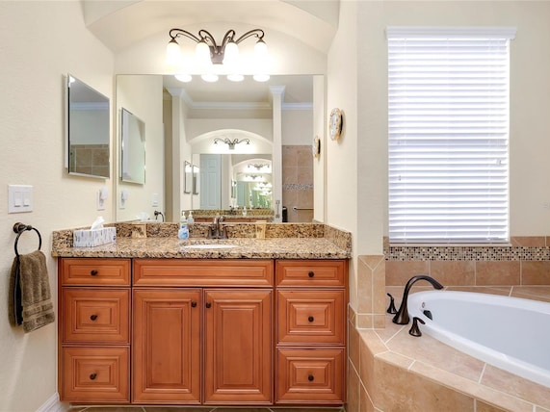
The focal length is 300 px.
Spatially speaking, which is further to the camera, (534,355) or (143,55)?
(143,55)

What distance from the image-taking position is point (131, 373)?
1672 mm

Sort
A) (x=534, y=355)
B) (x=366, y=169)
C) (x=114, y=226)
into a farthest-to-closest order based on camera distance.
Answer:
1. (x=114, y=226)
2. (x=534, y=355)
3. (x=366, y=169)

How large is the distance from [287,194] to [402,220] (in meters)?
0.85

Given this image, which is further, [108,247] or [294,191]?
[294,191]

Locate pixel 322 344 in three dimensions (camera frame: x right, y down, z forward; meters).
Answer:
(0.26, 0.77, 1.68)

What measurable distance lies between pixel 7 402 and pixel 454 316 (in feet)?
7.87

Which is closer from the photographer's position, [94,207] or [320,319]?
[320,319]

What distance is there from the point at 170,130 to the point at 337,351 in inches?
78.7

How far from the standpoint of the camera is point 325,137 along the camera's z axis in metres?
2.21

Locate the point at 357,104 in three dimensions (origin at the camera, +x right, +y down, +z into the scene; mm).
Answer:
(402, -494, 1465)

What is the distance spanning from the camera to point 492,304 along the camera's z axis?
1844mm

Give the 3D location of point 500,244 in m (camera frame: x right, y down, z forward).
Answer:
(1.57, 0.27, 2.12)

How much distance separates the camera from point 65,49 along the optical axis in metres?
1.72

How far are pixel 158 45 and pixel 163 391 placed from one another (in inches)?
92.9

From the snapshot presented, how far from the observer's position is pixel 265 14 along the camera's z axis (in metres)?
2.11

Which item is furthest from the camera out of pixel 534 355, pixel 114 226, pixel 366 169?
pixel 114 226

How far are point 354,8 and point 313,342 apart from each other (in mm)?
1765

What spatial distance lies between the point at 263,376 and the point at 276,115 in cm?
182

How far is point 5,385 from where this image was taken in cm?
135

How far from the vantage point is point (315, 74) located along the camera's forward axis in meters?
2.28

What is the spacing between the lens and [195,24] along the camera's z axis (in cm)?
224

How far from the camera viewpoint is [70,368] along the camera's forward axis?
5.47 feet
